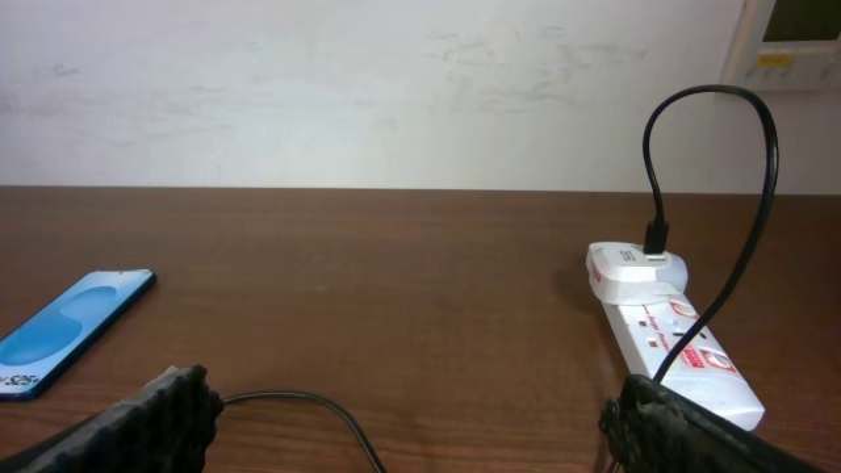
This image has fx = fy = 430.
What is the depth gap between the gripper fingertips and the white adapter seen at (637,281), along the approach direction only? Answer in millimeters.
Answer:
221 millimeters forward.
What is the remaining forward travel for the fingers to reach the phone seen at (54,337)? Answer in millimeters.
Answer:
Estimated 213 millimeters.
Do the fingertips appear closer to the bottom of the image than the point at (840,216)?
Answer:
Yes.
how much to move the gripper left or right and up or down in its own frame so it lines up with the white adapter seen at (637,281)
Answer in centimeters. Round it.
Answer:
It's 17 centimeters to the right and 10 centimeters down in the gripper's frame.
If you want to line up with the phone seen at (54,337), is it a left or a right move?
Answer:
I'm going with left.
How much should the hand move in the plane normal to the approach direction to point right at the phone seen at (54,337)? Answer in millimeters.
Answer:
The alignment correction needed for the phone seen at (54,337) in the gripper's own frame is 306 millimeters to the left and 154 millimeters down.
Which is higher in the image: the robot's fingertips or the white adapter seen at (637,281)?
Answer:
The white adapter seen at (637,281) is higher in the image.
